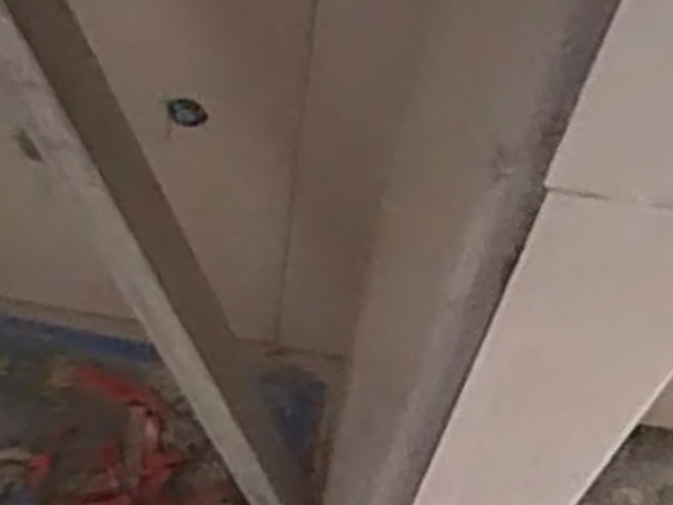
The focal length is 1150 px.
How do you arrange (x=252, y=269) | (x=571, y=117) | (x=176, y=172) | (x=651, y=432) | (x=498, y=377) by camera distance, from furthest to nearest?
(x=651, y=432)
(x=252, y=269)
(x=176, y=172)
(x=498, y=377)
(x=571, y=117)

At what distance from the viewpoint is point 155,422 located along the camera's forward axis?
4.990 ft

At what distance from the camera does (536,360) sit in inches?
18.39

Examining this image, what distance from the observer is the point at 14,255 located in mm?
1518

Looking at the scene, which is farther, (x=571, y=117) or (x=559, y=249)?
(x=559, y=249)

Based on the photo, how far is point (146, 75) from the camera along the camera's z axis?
126.3cm

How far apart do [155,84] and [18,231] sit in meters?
0.34

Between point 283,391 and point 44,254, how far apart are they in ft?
1.23

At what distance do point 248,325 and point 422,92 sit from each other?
1.411 feet

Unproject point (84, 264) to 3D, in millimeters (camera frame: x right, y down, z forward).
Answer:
(-340, 16, 1529)

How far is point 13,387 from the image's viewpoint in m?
1.52

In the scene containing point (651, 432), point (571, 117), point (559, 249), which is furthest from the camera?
point (651, 432)

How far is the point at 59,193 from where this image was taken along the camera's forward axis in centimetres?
98.3

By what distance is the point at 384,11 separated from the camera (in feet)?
3.96

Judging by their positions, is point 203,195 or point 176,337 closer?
point 176,337

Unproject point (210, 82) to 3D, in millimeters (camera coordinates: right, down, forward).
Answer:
(-140, -188, 1274)

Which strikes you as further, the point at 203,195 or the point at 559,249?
the point at 203,195

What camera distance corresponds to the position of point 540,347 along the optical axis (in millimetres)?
458

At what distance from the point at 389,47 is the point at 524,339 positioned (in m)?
0.82

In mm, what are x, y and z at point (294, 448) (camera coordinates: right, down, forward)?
(-58, 269, 1570)

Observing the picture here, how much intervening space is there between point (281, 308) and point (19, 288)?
369 millimetres

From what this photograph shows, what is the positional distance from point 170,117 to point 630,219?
36.86 inches

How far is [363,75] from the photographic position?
125.7cm
